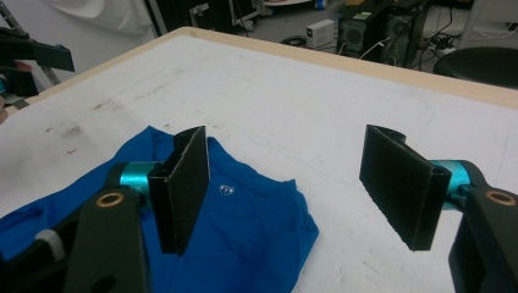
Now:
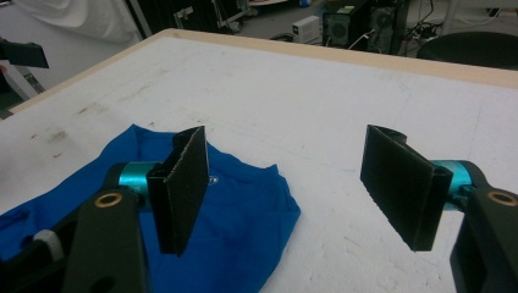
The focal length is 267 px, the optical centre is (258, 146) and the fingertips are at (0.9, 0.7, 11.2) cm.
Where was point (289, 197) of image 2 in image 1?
[307, 215]
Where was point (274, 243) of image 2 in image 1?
[291, 264]
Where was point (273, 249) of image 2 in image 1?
[290, 270]
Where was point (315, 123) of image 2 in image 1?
[334, 138]
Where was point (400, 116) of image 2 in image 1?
[422, 136]
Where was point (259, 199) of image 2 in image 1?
[276, 215]
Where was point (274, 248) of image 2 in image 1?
[291, 269]
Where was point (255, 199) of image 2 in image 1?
[272, 215]
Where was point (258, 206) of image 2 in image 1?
[275, 223]
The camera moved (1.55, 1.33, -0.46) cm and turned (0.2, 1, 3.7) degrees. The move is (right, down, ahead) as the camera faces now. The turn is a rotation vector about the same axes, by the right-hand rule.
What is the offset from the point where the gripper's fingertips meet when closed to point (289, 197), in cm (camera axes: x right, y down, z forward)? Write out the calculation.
In image 1: (307, 215)
Lens distortion: small
Corrected for the turn = (307, 215) rotated by (-0.2, -1, -3.7) degrees = (307, 213)
Disparity in x = 307 - 289 = 18 px
Pixels from centre = 307 - 258 = 49 px
Depth = (focal length · move right - pixels from centre · move ahead) / disparity = (267 · 1.55 - 49 · (-0.46)) / 18 = (413.85 - (-22.54)) / 18 = 436.39 / 18 = 24.2 cm
Right of the camera = (x - centre x) · depth / focal length = (289 - 258) · 24.2 / 267 = 2.8 cm
Down from the camera = (y - centre y) · depth / focal length = (197 - 146) · 24.2 / 267 = 4.6 cm
From the fingertips = (right, down, depth) - fingertips = (2.8, 4.6, 24.2) - (0.9, 0.7, 11.2) = (1.9, 3.9, 13.0) cm
If I closed now, would that point be between the fingertips? no
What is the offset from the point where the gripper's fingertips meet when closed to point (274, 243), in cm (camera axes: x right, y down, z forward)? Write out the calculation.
In image 1: (291, 264)
Lens distortion: small
Corrected for the turn = (291, 264) rotated by (-0.2, -1, -3.7) degrees = (294, 263)
Disparity in x = 294 - 274 = 20 px
Pixels from centre = 294 - 258 = 36 px
Depth = (focal length · move right - pixels from centre · move ahead) / disparity = (267 · 1.55 - 36 · (-0.46)) / 20 = (413.85 - (-16.56)) / 20 = 430.41 / 20 = 21.5 cm
Right of the camera = (x - centre x) · depth / focal length = (274 - 258) · 21.5 / 267 = 1.3 cm
Down from the camera = (y - centre y) · depth / focal length = (243 - 146) · 21.5 / 267 = 7.8 cm
From the fingertips = (right, down, depth) - fingertips = (1.3, 7.8, 21.5) - (0.9, 0.7, 11.2) = (0.4, 7.1, 10.3) cm
If I closed now, would that point be between the fingertips? no
